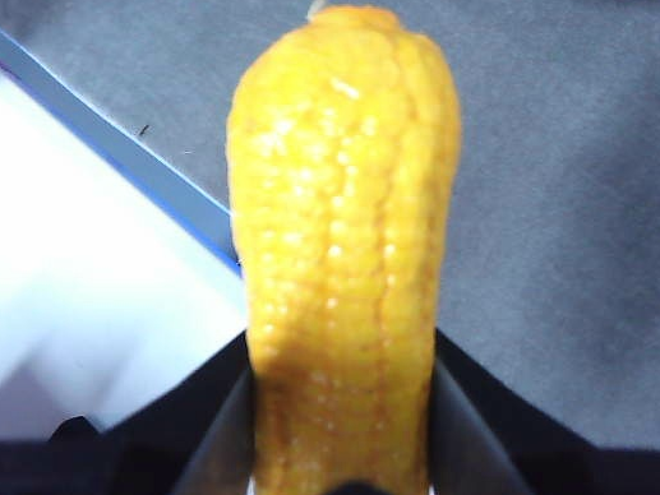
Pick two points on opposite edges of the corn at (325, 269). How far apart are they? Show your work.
Physical span ≈ 3.4 cm
Opposite edges: (243, 269), (439, 269)
Span in pixels = 439 - 243 = 196 px
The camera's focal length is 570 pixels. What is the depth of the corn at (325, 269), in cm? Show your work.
Distance = focal length · physical span / span in pixels = 570 · 3.4 / 196 = 9.9 cm
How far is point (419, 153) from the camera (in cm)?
9.1
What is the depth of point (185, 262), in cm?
35.2
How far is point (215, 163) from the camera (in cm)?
35.6
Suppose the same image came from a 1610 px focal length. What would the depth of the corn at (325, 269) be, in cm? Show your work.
Distance = focal length · physical span / span in pixels = 1610 · 3.4 / 196 = 27.9 cm
